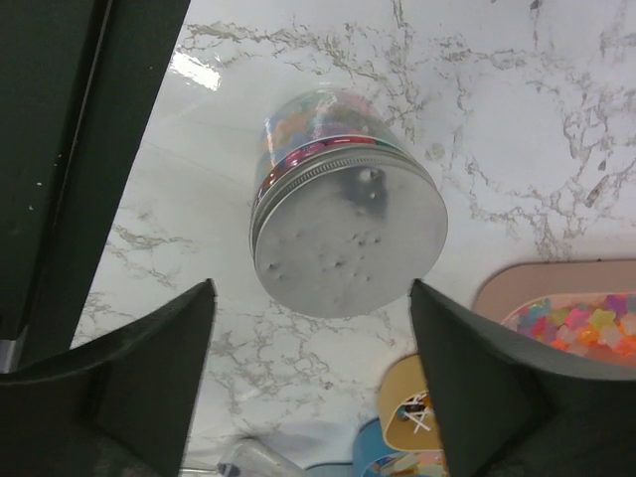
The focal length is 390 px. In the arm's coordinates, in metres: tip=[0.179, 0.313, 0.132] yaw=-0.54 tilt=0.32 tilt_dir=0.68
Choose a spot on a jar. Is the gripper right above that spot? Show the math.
Jar: pixel (348, 238)
Spot straight below the gripper: (306, 265)
Error right in the picture ~ 0.017 m
Error up in the picture ~ 0.012 m
Picture right, in the arm's axes = (cos(yaw), sin(yaw)) = (cos(-0.54), sin(-0.54)) = (0.858, -0.514)
Picture up, in the arm's axes = (-sin(yaw), cos(yaw)) = (0.514, 0.858)
Move = error right * picture right + error up * picture up = 0.017 * (0.858, -0.514) + 0.012 * (0.514, 0.858) = (0.021, 0.002) m
New position = tip + move = (0.179, 0.313) + (0.021, 0.002) = (0.200, 0.315) m
Length of the move = sqrt(0.021**2 + 0.002**2) = 0.021 m
Lined up (within 0.02 m)? 0.021 >= 0.02, so no
